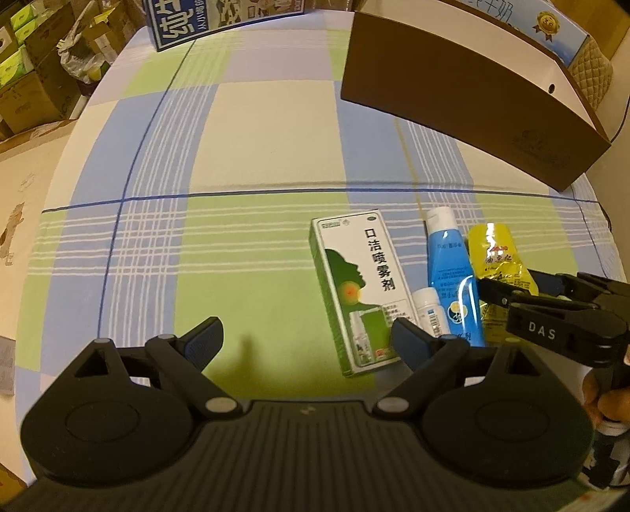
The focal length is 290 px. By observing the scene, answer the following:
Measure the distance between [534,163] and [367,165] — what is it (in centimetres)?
23.5

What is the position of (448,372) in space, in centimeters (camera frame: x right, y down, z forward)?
(4.0, 3.5, 7.2)

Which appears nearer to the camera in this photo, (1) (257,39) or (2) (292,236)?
(2) (292,236)

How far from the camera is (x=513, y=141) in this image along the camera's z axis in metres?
0.27

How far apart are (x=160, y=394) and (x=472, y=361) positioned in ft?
0.31

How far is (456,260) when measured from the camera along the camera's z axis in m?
0.22

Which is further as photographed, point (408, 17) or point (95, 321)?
point (408, 17)

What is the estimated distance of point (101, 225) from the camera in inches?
9.18

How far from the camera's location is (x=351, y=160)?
0.28m

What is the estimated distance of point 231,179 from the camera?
0.26 metres

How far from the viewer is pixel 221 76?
327 millimetres

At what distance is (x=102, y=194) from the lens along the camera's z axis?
0.25m

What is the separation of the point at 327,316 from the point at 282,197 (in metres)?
0.11

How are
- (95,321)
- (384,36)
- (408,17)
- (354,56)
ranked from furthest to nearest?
(408,17) > (354,56) > (384,36) > (95,321)

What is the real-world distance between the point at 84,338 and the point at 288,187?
23.1 centimetres

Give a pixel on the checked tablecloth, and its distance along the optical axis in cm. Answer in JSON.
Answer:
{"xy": [236, 138], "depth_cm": 28.2}

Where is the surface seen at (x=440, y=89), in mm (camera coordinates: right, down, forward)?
(142, -172, 258)

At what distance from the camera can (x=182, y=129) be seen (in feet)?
0.93
